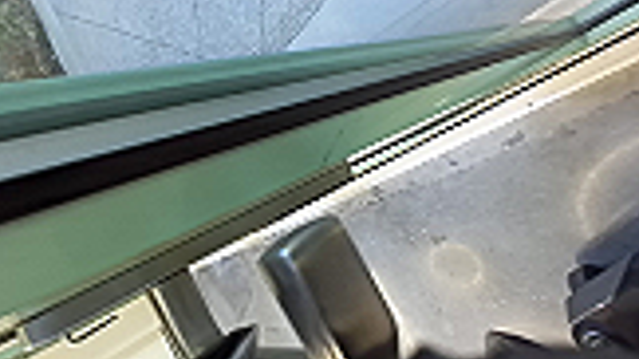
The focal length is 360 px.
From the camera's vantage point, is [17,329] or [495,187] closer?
[17,329]

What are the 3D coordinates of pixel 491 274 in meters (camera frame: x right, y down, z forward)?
(0.587, 0.325, 1.215)

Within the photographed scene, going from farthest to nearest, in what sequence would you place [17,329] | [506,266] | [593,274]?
[506,266]
[593,274]
[17,329]

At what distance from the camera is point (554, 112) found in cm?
93.3

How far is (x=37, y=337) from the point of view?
0.520ft

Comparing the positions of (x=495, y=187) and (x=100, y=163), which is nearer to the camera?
(x=100, y=163)

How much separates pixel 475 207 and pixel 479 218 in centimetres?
4.3

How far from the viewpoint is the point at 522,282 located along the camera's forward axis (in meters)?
1.147

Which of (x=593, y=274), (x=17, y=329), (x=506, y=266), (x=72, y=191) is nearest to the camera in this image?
(x=72, y=191)

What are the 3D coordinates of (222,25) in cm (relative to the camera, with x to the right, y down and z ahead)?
(-33.9, -54.1, 124.7)

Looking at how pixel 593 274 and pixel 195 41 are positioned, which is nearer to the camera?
pixel 593 274

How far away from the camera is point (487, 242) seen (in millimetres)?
1184

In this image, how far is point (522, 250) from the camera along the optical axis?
111.2 cm

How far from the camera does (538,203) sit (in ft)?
3.388

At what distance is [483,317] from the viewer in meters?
1.294

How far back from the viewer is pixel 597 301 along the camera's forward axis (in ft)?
2.601

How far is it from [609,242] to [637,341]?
0.281 meters

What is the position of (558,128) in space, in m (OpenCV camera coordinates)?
(0.635, -0.137, 0.940)

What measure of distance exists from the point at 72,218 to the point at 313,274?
0.098 meters

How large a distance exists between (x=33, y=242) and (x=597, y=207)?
1167 millimetres

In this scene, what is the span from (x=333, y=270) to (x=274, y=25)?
44.83 inches

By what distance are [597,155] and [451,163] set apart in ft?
1.271

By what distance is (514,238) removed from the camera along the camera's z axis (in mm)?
1117
